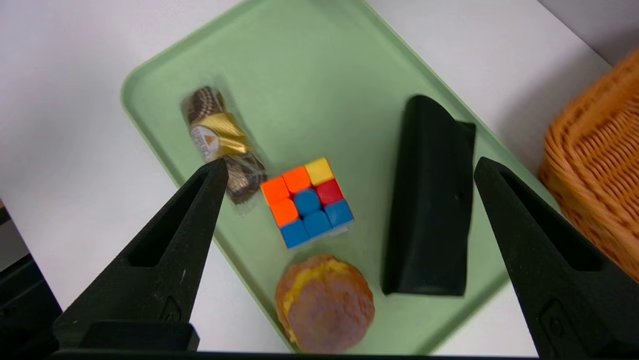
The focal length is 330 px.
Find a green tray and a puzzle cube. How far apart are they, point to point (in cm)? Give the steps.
Green tray: pixel (318, 68), depth: about 34.0 cm
Puzzle cube: pixel (307, 203), depth: about 24.9 cm
Difference in the image plane: about 13.6 cm
Depth difference = 34.0 - 24.9 = 9.1 cm
Total distance = sqrt(difference in the image plane^2 + depth difference^2) = sqrt(13.6^2 + 9.1^2) = 16.4 cm
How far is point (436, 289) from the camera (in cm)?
26.1
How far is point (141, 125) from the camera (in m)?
0.323
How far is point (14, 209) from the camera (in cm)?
30.3
